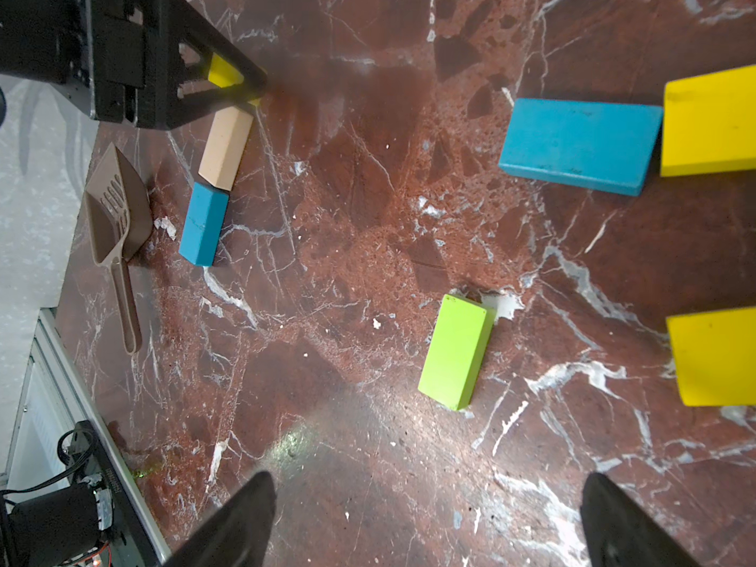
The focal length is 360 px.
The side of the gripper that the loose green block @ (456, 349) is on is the right.
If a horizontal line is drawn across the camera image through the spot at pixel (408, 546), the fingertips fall above it.
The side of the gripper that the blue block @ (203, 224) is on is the left.
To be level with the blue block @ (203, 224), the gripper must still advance 21.6 centimeters.
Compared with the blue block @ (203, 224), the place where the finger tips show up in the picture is lower.
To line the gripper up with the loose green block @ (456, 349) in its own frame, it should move 1.3 centimeters right and 2.0 centimeters down.
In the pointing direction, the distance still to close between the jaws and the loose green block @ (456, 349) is 8.3 centimeters.
